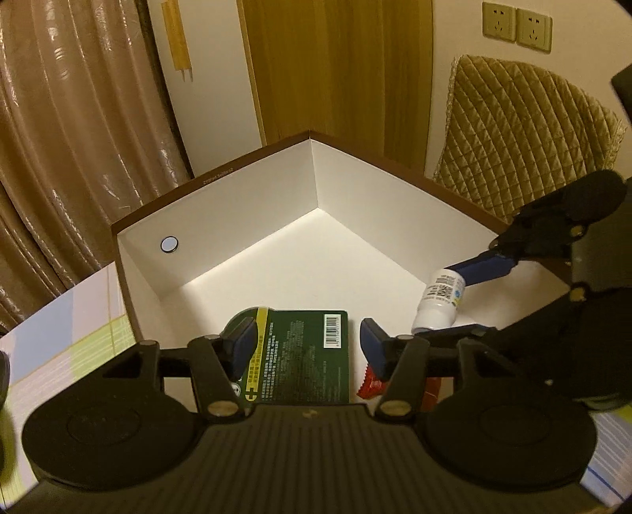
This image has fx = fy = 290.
**Question:** How far off is the point at x=316, y=250 from whoever took this picture?
**Answer:** 34.9 centimetres.

**Question:** please estimate depth for the point at x=61, y=220
**Answer:** 92.6 centimetres.

**Question:** closest to cam between the point at x=469, y=346 and the point at x=88, y=104?
**Answer:** The point at x=469, y=346.

**Question:** For this image, determine the depth of the point at x=478, y=210.
**Answer:** 20.3 centimetres.

